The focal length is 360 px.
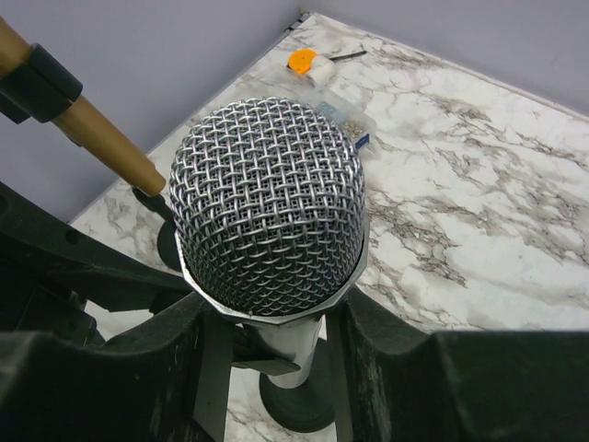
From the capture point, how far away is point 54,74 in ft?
0.868

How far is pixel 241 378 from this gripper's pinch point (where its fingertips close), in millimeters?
360

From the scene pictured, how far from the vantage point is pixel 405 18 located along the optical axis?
64.2 centimetres

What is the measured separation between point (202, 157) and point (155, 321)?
4.2cm

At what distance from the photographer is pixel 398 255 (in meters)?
0.492

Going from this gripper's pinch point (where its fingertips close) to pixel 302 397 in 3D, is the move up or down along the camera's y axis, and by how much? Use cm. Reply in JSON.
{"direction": "down", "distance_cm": 18.3}

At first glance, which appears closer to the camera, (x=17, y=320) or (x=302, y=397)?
(x=17, y=320)

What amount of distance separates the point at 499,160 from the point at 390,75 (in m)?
0.245

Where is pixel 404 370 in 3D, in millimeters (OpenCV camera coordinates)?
(14, 19, 46)

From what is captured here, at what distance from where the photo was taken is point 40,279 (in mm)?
180

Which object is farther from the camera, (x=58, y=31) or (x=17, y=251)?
(x=58, y=31)

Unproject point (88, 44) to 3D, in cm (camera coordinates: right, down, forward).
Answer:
(-31.2, -26.7, 53.5)

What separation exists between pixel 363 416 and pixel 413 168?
523mm

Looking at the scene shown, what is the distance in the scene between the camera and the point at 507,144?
1.774ft

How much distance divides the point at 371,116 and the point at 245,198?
581 millimetres

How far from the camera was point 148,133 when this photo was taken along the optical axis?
0.689 metres

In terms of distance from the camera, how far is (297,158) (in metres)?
0.079

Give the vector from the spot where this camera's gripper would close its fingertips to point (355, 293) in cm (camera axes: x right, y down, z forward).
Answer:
(2.3, 0.1, -4.2)

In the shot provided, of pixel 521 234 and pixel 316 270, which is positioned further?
pixel 521 234

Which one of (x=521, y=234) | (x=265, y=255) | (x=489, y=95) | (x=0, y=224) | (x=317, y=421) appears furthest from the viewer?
(x=489, y=95)

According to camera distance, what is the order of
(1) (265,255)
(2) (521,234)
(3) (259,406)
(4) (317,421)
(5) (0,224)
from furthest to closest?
1. (2) (521,234)
2. (3) (259,406)
3. (4) (317,421)
4. (5) (0,224)
5. (1) (265,255)

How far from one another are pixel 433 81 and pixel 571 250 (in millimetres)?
345

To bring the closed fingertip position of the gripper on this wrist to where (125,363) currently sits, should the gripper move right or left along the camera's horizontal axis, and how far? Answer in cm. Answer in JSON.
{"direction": "left", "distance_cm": 1.7}

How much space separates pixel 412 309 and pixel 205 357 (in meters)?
0.414

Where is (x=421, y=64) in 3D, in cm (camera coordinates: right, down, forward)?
(22.5, -28.4, 64.5)

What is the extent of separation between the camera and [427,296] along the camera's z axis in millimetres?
461

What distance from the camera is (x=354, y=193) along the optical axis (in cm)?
8.1
